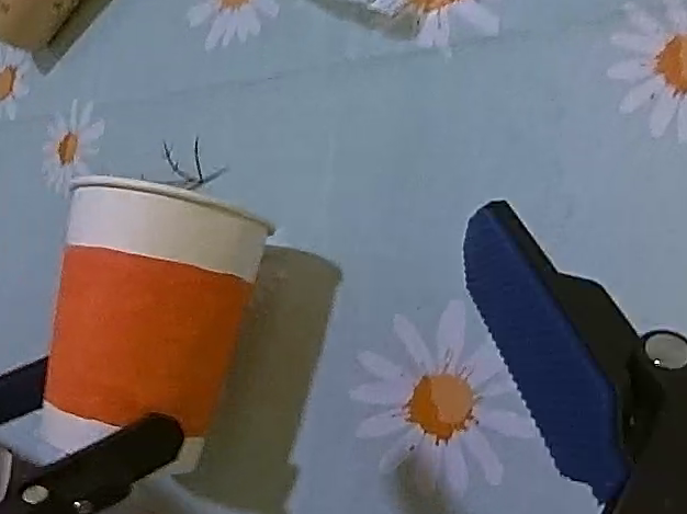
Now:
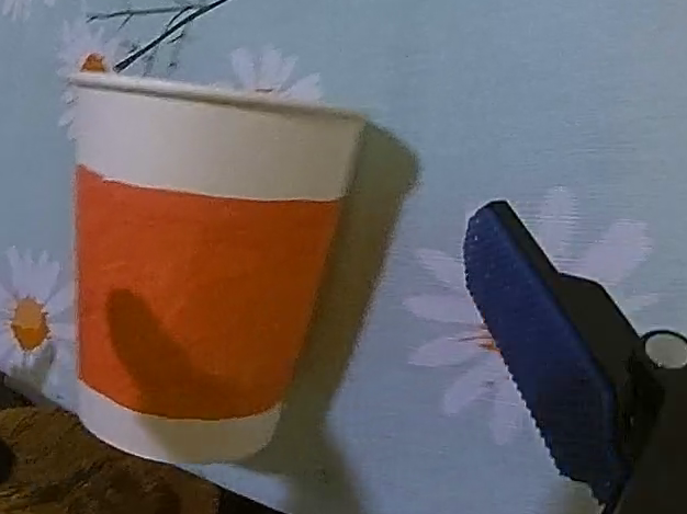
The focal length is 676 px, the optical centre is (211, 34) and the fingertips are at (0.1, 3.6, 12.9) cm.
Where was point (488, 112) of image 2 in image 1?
[404, 251]
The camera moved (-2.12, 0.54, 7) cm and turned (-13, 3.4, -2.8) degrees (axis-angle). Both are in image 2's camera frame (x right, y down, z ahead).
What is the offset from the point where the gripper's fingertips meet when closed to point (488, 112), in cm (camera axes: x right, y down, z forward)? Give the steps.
In image 1: (404, 251)
Lens distortion: significant, but it mostly cancels in the depth
Without the rotation = (404, 251) rotated by (13, -3.4, 2.8) degrees = (347, 96)
Shift in x = 347 − 488 = -141 px
Pixels from centre = 347 − 211 = 136 px
Depth = (focal length × move right − pixels from centre × move ahead) ÷ shift = (676 × (-2.12) − 136 × 7) ÷ (-141) = (-1433.12 − 952) ÷ (-141) = -2385.12 ÷ (-141) = 16.9 cm
Right of the camera ≈ 7.4 cm
Down from the camera ≈ 2.1 cm
From the fingertips = (right, down, depth) − fingertips = (7.4, 2.1, 16.9) − (0.1, 3.6, 12.9) = (7.3, -1.5, 4.0) cm
Is that point where the fingertips would close? no
